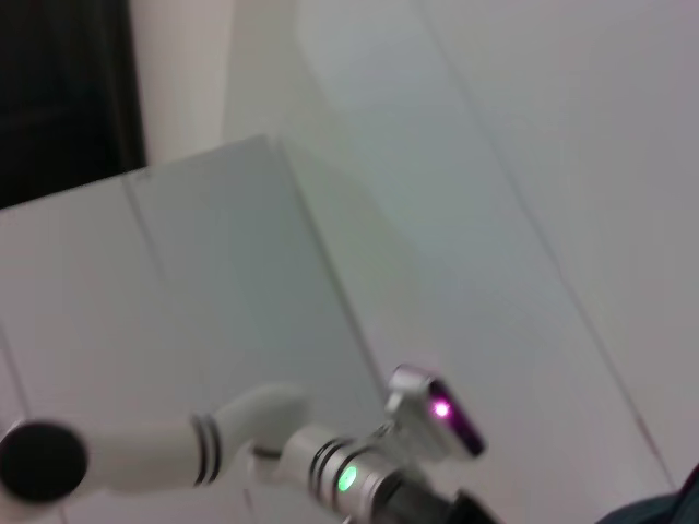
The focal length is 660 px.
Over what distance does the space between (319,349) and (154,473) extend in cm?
88.2

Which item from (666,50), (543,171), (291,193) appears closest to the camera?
(666,50)

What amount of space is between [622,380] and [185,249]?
953 millimetres

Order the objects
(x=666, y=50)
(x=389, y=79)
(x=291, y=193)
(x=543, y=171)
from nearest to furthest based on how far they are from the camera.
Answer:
(x=666, y=50) < (x=543, y=171) < (x=389, y=79) < (x=291, y=193)

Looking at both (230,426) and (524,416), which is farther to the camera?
(524,416)

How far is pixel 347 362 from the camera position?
1385 mm

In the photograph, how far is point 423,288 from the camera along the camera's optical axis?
3.477 ft

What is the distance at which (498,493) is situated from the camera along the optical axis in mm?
1061

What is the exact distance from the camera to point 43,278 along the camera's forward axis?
4.441 ft

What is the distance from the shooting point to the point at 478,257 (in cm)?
88.4

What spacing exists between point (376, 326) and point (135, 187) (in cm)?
59.6

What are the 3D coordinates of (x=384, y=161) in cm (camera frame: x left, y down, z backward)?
(-4.4, -16.2, -103.5)

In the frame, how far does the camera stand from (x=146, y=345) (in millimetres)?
1354

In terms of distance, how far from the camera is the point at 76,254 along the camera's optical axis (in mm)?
1371

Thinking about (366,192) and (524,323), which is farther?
(366,192)

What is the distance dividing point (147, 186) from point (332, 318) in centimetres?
48.5

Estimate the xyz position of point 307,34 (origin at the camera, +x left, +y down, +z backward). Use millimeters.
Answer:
(84, -394, -1138)

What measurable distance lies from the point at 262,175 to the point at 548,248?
32.79 inches

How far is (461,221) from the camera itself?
892mm

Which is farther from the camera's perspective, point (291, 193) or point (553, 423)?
point (291, 193)

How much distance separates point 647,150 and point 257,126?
110.2 centimetres

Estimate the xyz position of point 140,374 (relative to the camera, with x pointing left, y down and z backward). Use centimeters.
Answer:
(43.7, 22.4, -134.4)

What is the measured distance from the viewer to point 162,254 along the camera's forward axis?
4.562 ft
